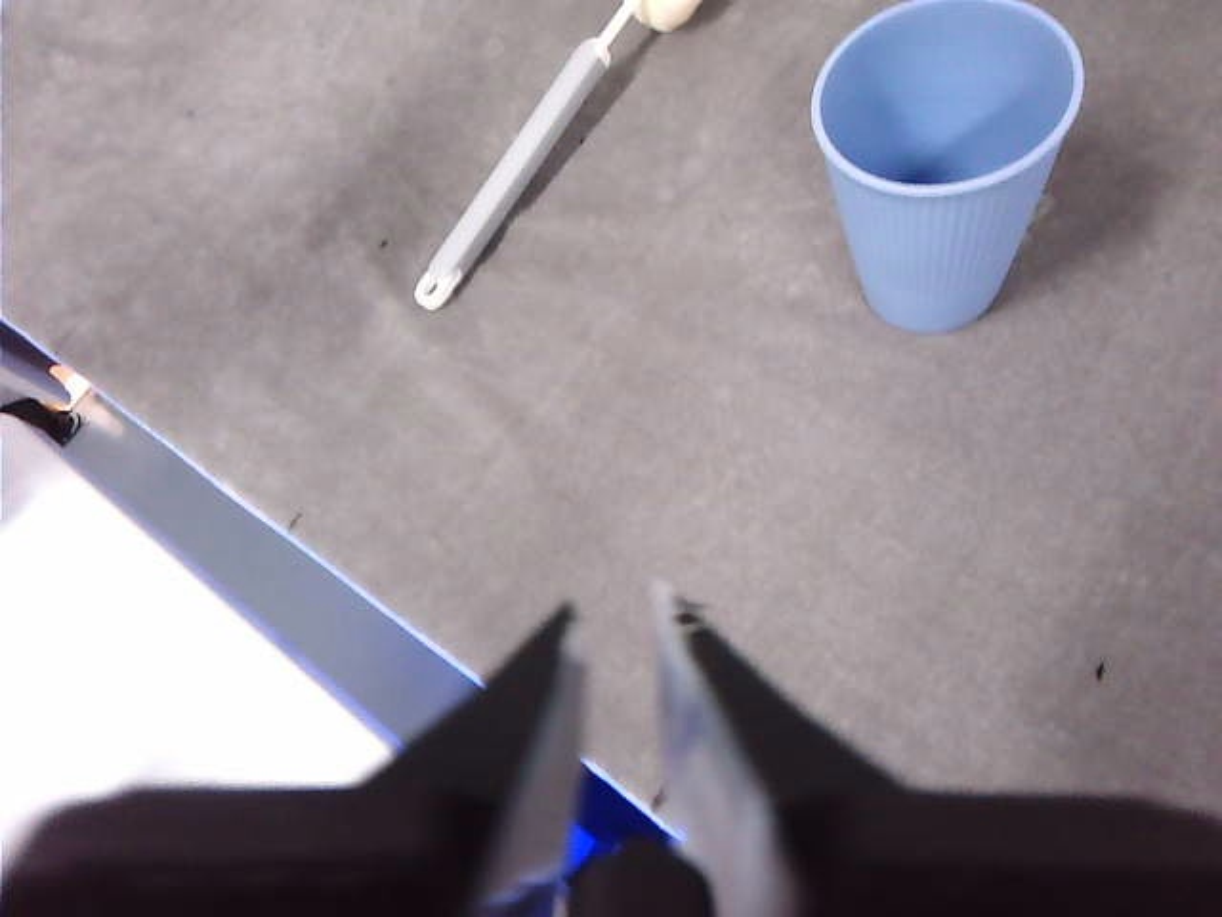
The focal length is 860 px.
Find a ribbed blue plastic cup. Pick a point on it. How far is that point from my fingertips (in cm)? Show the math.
Where the fingertips would meet: at (625, 622), depth ~ 13.4 cm
Ribbed blue plastic cup: at (948, 157), depth ~ 33.6 cm
Forward = object depth - fingertip depth = 33.6 - 13.4 = 20.2 cm
Right of the fingertips ~ 12.5 cm
Down from the fingertips ~ -14.2 cm
Straight-line distance = sqrt(forward**2 + right**2 + down**2) = sqrt(20.2**2 + 12.5**2 + (-14.2)**2) = 27.7 cm
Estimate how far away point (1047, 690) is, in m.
0.304
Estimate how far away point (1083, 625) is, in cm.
30.9
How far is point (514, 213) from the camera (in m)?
0.454
